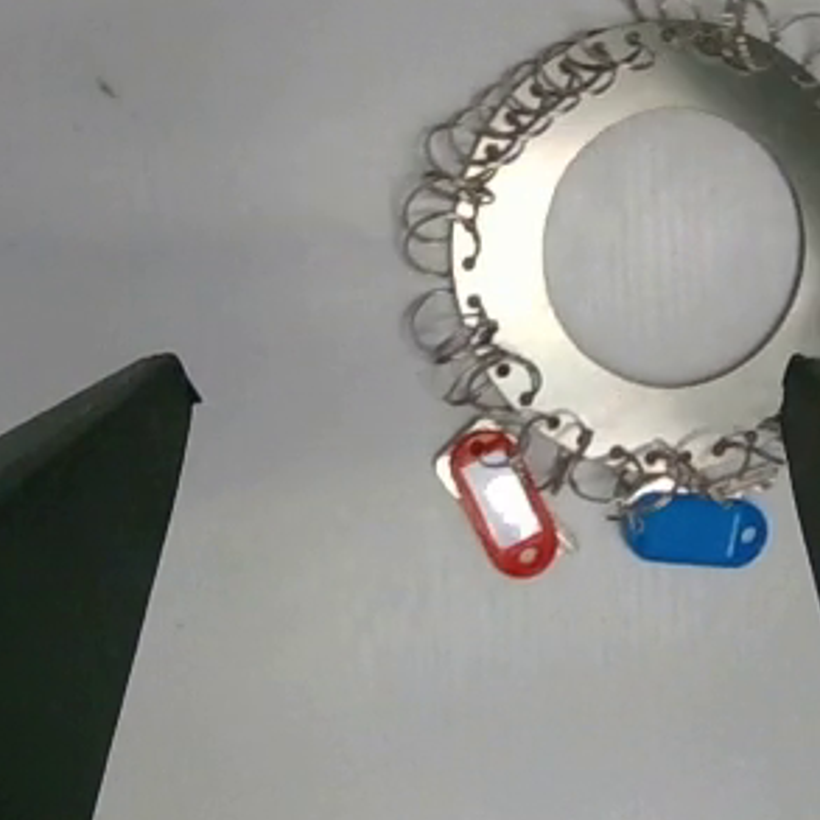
Splitting the image with a vertical line between the blue tag at [701, 533] and the red tag at [507, 513], is the red tag at [507, 513] in the right or left part?
Answer: left
Suppose something hits the blue tag at [701, 533] on the side opposite the red tag at [507, 513]. Does the blue tag at [701, 533] move left or right in the image?
Answer: left
